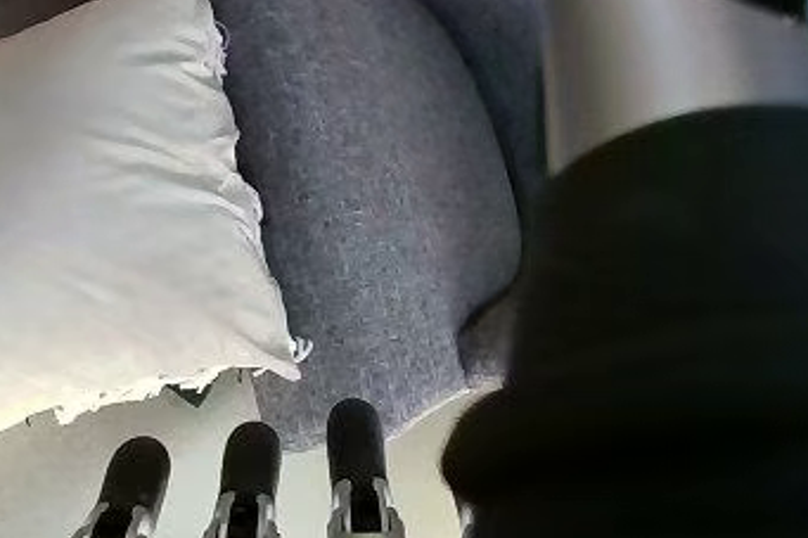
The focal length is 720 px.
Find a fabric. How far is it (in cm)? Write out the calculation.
Pixel: (62, 219)
Opposite edges: (13, 36), (99, 405)
Size in pixels = √((99 - 13)² + (405 - 36)²) = 379 px
Real size ≈ 33.2 cm
Distance from the camera = focal length · real size / size in pixels = 720 · 33.2 / 379 = 63.1 cm
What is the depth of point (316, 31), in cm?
69.8
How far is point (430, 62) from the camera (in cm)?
93.6
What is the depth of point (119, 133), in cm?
59.6
